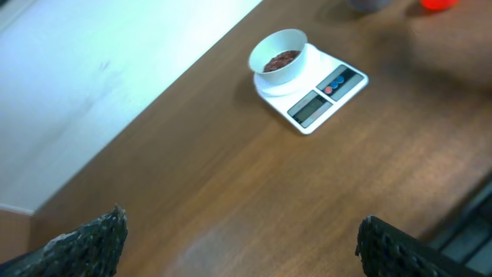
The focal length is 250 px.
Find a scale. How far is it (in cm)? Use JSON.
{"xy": [308, 98], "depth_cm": 47.3}
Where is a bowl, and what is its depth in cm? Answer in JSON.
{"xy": [287, 39], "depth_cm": 51.8}
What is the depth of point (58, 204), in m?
0.747
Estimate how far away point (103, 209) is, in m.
0.628
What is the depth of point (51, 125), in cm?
69.8
